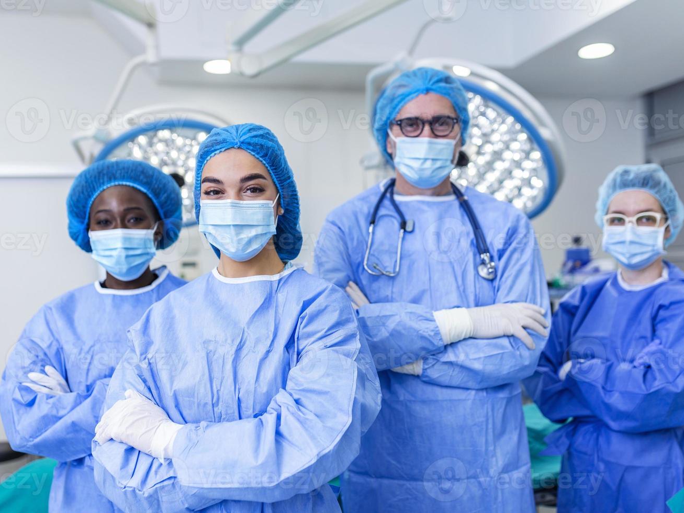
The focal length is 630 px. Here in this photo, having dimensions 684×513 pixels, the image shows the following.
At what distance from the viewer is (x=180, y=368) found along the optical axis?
1.11m

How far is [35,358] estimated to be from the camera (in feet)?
4.81

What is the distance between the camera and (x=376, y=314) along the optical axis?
1.45m

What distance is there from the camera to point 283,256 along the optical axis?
128 centimetres

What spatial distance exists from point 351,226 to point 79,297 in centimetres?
71

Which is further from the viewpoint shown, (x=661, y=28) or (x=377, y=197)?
(x=661, y=28)

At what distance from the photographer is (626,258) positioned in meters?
1.86

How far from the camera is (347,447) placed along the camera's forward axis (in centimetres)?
101

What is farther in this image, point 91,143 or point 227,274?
point 91,143

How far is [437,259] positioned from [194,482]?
83cm

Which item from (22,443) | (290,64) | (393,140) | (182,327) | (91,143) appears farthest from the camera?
(290,64)

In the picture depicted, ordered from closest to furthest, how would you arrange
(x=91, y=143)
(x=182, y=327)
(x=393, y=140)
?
(x=182, y=327) → (x=393, y=140) → (x=91, y=143)

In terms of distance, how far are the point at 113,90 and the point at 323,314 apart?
9.19 ft

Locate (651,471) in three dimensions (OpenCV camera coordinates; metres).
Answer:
(0.85, 0.59, 1.71)

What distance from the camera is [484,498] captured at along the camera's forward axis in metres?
1.46

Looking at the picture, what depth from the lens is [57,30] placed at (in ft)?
11.0

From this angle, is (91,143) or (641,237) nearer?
(641,237)

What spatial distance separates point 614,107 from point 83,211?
3565 millimetres

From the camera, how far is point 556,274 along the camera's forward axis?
3.94m

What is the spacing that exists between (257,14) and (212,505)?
1271 millimetres

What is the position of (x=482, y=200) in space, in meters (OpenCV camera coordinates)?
(0.37, -0.15, 1.65)

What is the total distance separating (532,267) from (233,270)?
758mm

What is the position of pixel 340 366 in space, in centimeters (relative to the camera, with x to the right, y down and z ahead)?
(0, 18, 104)
